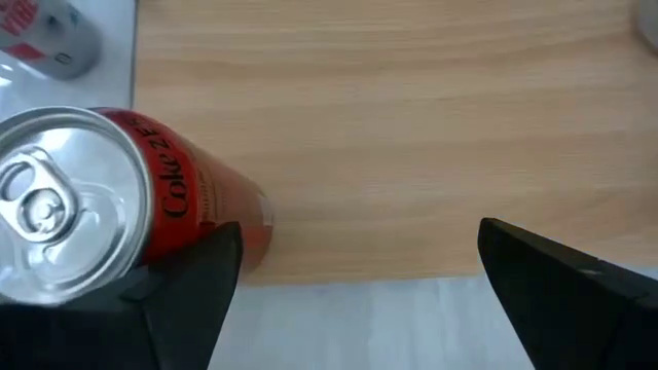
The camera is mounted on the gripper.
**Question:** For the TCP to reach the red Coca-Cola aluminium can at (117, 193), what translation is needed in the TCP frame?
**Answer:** Left: 64 millimetres / up: 24 millimetres / back: 18 millimetres.

